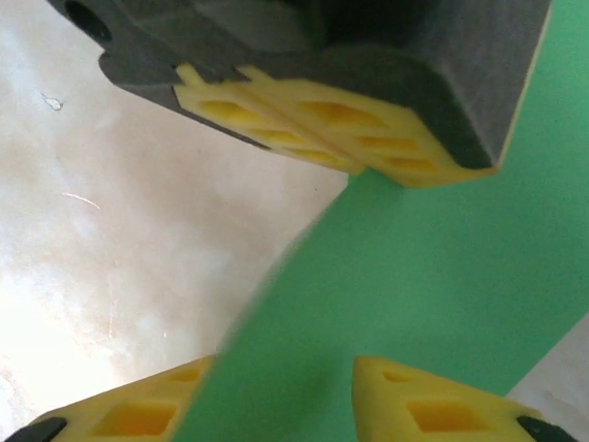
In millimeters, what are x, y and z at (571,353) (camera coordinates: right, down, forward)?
(96, 46, 140)

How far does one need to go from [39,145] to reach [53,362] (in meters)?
0.066

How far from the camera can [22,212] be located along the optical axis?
4.75 inches

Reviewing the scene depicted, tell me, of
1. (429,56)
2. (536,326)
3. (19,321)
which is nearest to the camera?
(429,56)

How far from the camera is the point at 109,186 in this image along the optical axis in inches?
4.94

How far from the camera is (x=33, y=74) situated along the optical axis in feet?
0.416

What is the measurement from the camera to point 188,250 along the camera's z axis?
0.414 ft

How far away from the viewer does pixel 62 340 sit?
0.386 ft

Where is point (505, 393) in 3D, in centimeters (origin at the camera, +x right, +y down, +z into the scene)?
(6.9, 5.7, 13.2)

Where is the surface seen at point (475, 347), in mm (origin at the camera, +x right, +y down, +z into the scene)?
(58, 40, 129)

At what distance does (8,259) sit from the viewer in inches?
4.66

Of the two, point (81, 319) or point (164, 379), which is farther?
point (81, 319)

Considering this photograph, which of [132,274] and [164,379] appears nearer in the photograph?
[164,379]

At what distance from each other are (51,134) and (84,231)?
3.3 cm

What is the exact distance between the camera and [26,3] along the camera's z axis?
129 millimetres

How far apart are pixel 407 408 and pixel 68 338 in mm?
99

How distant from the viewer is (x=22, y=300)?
117 mm

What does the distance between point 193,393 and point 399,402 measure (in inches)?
1.42

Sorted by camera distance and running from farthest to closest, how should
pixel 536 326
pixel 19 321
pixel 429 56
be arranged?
1. pixel 536 326
2. pixel 19 321
3. pixel 429 56

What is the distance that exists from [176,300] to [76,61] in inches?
3.26

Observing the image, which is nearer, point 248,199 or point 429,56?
point 429,56

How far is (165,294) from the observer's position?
124 mm

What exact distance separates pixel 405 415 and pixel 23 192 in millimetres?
122
